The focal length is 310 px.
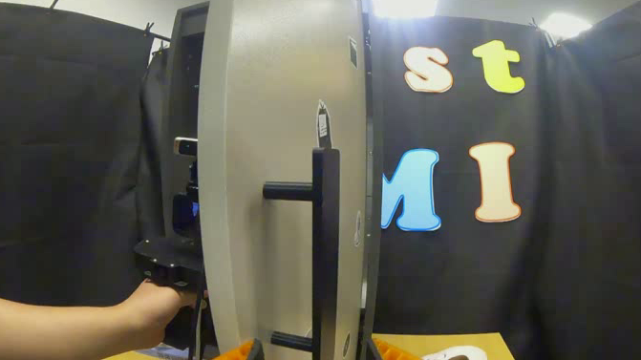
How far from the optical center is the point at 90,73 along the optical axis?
74.6 centimetres

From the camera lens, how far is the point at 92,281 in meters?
0.690

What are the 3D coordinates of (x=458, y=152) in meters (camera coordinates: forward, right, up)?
(0.970, 0.469, 0.115)

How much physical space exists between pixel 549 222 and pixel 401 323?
650mm

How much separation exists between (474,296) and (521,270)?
19.6cm

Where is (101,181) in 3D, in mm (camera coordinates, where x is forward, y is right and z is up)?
(816, -711, 11)

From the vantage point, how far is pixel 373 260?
0.444m

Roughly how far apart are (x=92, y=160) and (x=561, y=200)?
1.539 metres

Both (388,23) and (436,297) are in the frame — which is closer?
(436,297)

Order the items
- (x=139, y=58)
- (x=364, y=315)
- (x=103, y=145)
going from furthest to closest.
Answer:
(x=139, y=58)
(x=103, y=145)
(x=364, y=315)

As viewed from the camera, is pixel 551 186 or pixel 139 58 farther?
pixel 139 58

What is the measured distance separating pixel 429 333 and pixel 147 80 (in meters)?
1.534

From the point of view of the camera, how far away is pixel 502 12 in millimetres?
1087

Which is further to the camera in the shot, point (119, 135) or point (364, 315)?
point (119, 135)

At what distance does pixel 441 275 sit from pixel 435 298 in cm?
9.2

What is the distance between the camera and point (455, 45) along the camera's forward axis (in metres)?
1.047

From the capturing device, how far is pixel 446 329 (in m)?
0.873

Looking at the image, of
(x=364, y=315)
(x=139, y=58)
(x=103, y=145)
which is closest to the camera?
(x=364, y=315)

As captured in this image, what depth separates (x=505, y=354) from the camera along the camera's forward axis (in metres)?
0.594

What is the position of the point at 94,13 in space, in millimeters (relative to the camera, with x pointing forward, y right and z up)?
(754, -841, 752)

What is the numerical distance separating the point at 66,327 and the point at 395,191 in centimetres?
94.6

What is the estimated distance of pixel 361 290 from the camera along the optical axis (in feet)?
1.464

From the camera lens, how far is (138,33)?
3.161ft
